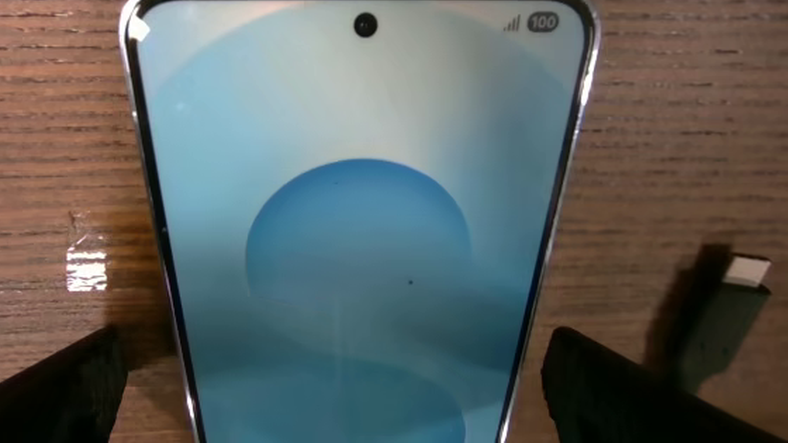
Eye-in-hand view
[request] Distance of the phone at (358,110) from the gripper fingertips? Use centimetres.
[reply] Close to 5.2 centimetres.
